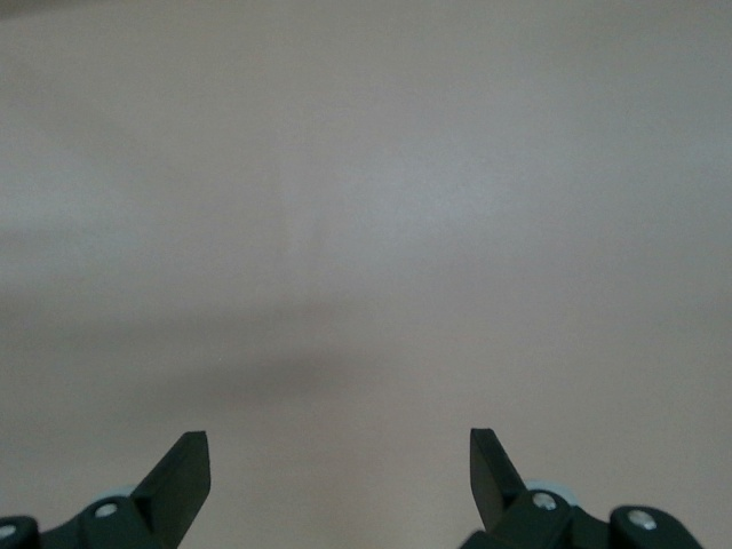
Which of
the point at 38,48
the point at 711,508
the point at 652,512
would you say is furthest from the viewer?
the point at 711,508

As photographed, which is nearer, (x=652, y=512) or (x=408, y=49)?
(x=652, y=512)

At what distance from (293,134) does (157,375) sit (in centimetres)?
38.7

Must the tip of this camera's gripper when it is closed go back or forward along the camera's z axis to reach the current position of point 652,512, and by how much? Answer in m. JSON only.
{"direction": "back", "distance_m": 0.069}

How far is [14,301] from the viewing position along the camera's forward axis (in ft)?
2.005

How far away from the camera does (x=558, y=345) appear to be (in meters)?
0.623

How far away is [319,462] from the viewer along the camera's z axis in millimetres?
631

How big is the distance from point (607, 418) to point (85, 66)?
0.875 metres

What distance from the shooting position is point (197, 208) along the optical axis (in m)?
0.606

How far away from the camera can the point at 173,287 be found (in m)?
0.613

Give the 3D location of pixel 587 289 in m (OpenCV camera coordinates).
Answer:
(0.306, 0.019, 0.618)

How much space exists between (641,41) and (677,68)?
0.203 ft

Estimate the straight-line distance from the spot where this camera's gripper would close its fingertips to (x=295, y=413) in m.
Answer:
0.490

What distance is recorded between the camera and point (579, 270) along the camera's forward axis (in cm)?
61.6

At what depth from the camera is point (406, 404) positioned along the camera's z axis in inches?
24.67

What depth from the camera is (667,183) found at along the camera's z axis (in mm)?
609

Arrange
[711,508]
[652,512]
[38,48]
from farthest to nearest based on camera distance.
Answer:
[711,508], [38,48], [652,512]

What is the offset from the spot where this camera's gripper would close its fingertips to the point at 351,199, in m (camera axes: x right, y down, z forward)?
(-0.013, -0.165, 0.444)

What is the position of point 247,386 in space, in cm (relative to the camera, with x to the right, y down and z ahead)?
(-17.1, 15.5, 62.3)

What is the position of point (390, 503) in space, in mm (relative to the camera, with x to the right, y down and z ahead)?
(31, 329, 637)

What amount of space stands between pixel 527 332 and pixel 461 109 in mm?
322

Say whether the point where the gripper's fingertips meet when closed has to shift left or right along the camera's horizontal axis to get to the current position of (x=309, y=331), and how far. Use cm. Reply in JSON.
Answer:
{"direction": "left", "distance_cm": 7.2}

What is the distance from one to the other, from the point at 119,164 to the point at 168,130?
82 millimetres

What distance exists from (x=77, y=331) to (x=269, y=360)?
27.2 centimetres

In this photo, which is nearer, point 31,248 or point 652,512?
point 652,512

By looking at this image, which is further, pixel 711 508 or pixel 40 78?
pixel 711 508

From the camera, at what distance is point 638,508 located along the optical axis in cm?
10.0
